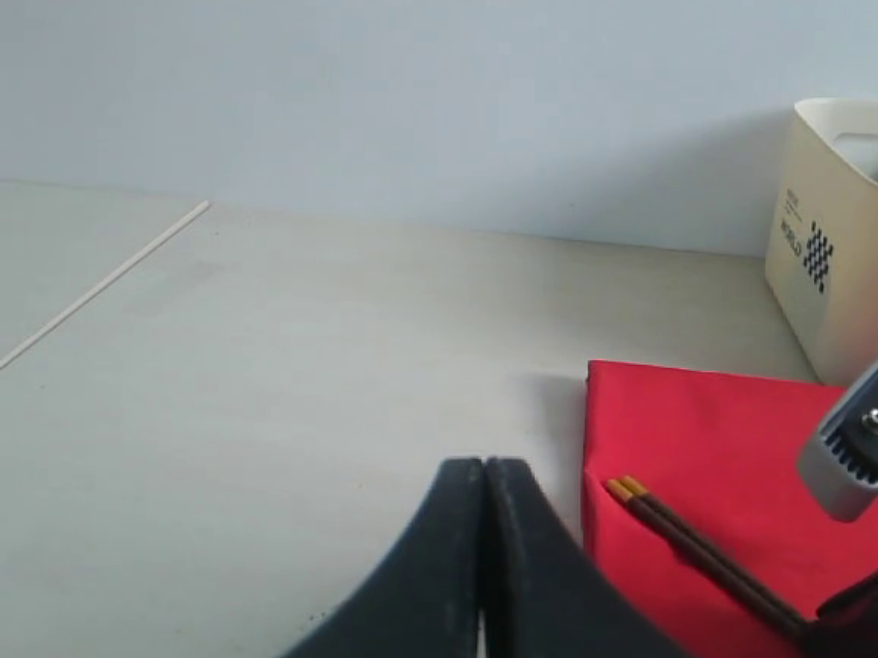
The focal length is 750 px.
In tool terms, how much left/right and up/down until the tool tip points at the chopsticks at <699, 552>, in cm? Tell me briefly.
=> 10cm right and 15cm down, roughly.
Is the chopsticks at <699, 552> beyond where the jaws end up after a 8cm advance along their pointing direction?
=> Yes.
need to line the fingers up with the cream bin at <866, 271>, which way, left or right? Tell me briefly.
=> Right, as far as I can tell.
How far is it, along the gripper's heading, from the fingertips to the cloth at <713, 436>, in cm? Tell me briefly.
=> Roughly 27cm ahead of the tips.
To get my fingers lined up with the cloth at <713, 436>, which way and how far do I move sideways, in cm? Tell me briefly.
=> 13cm right or so.
